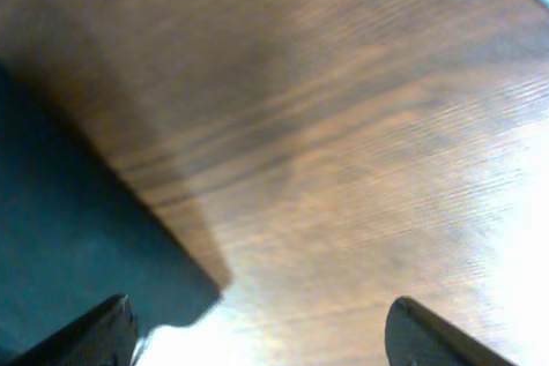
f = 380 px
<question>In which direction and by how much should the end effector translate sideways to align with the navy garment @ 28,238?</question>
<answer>Left by 4.3 inches</answer>
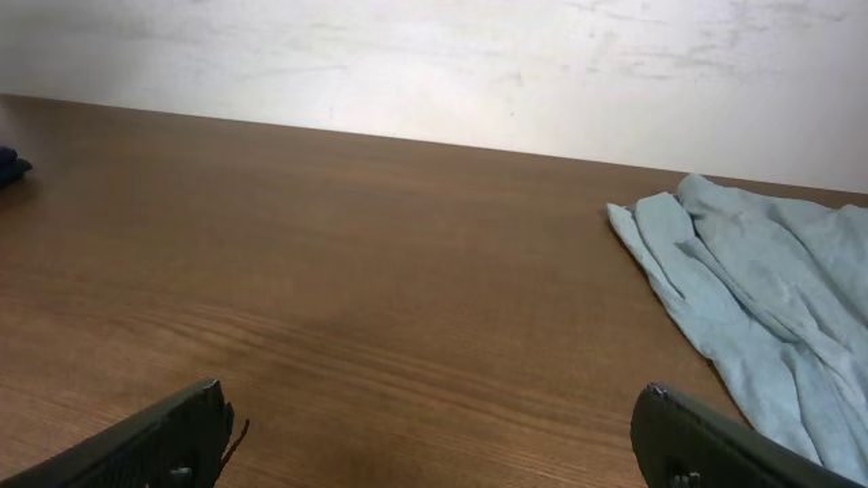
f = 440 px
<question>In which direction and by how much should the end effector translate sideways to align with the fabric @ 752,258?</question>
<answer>Right by 11.0 inches</answer>
